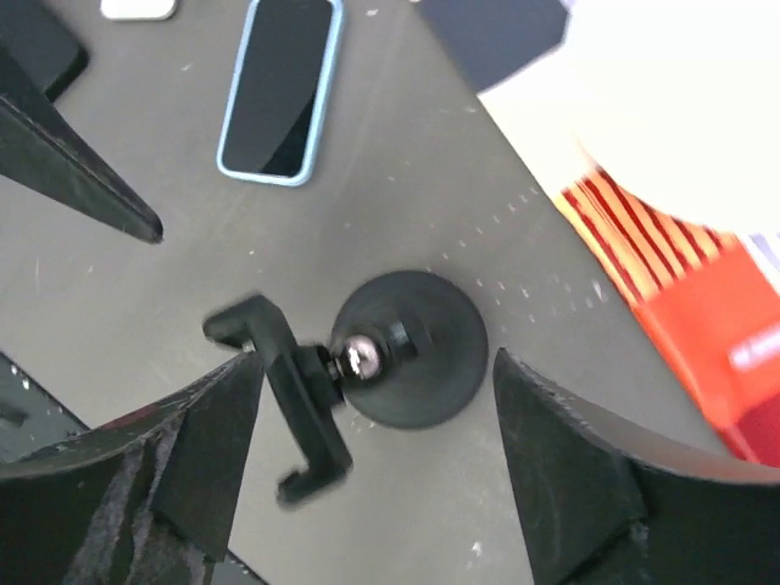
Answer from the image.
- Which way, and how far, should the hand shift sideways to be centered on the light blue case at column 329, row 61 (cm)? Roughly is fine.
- left 4 cm
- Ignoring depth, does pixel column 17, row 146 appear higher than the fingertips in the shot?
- yes
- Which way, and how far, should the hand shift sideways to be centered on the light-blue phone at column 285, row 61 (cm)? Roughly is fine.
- left 8 cm
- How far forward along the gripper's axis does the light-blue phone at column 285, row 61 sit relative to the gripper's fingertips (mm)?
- 300 mm
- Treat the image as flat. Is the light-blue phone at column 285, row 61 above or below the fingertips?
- above
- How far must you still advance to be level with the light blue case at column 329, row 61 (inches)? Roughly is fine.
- 11 in
